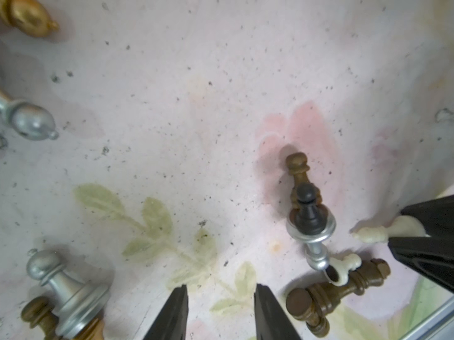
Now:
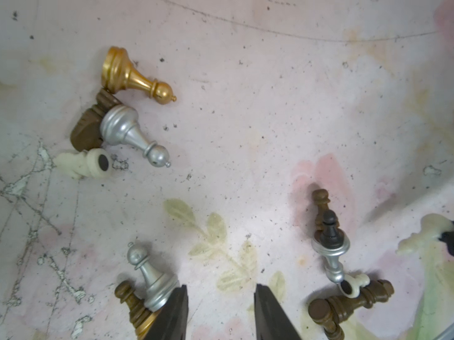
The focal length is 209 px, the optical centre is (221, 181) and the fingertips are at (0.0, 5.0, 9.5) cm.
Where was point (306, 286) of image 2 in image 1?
[283, 275]
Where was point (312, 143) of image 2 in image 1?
[283, 87]
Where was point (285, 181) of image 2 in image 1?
[248, 145]
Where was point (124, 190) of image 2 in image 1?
[11, 177]
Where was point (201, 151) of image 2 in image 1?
[117, 112]
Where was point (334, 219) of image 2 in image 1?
[313, 195]
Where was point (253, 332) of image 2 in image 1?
[221, 333]
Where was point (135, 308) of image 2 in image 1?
[50, 332]
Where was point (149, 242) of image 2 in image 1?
[63, 245]
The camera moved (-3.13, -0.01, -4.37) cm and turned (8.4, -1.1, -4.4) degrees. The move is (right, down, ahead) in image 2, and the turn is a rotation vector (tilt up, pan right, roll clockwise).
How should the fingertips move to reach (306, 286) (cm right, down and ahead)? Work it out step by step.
Same point in image 1: (283, 275)
Lens distortion: small
Corrected for the turn = (283, 275) rotated by (-8.4, 1.1, 4.4) degrees = (284, 321)
Shift in y = 321 - 286 = 35 px
Pixels from centre = 321 - 181 = 140 px
Depth = (focal length * move down - pixels from centre * move ahead) / shift = (209 * (-0.01) - 140 * (-4.37)) / 35 = (-2.09 - (-611.8)) / 35 = 609.71 / 35 = 17.4 cm
Right of the camera ~ 7.1 cm
Down from the camera ~ 8.2 cm
From the fingertips = (right, down, depth) - fingertips = (7.1, 8.2, 17.4) - (0.0, 5.0, 9.5) = (7.1, 3.2, 7.9) cm
Between the fingers? no
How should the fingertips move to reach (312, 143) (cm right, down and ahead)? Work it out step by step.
Same point in image 1: (283, 87)
Lens distortion: small
Corrected for the turn = (283, 87) rotated by (-8.4, 1.1, 4.4) degrees = (290, 126)
Shift in x = 290 - 312 = -22 px
Pixels from centre = 290 - 221 = 69 px
Depth = (focal length * move right - pixels from centre * move ahead) / shift = (209 * (-3.13) - 69 * (-4.37)) / (-22) = (-654.17 - (-301.53)) / (-22) = -352.64 / (-22) = 16.0 cm
Right of the camera ~ 6.9 cm
Down from the camera ~ -2.7 cm
From the fingertips = (right, down, depth) - fingertips = (6.9, -2.7, 16.0) - (0.0, 5.0, 9.5) = (6.9, -7.7, 6.5) cm
Between the fingers? no
